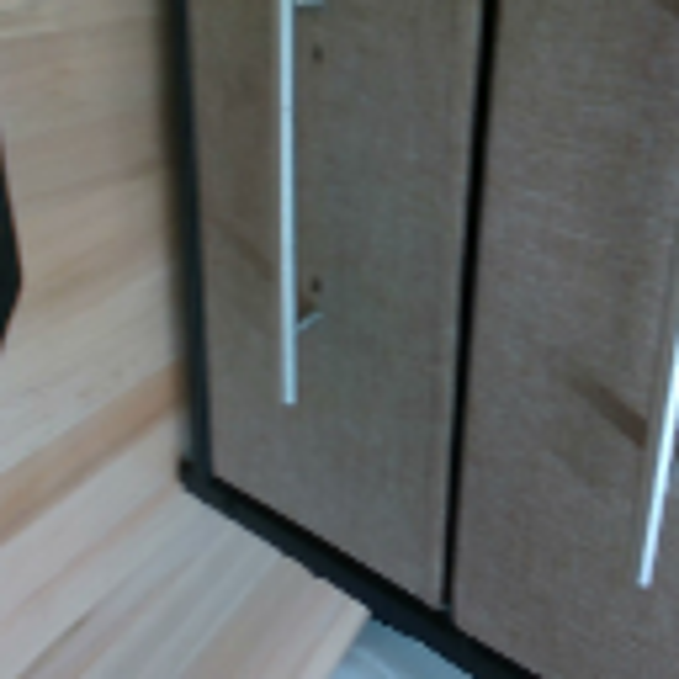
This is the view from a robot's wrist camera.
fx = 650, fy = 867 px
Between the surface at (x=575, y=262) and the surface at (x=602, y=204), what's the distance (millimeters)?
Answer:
24 mm
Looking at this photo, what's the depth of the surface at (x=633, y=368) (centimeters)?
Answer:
31.6 cm
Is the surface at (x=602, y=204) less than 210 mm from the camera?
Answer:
No
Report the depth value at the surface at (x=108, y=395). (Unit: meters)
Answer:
0.467 m
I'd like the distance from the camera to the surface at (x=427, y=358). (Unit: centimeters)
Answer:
38.2 cm
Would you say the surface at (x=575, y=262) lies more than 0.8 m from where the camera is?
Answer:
No
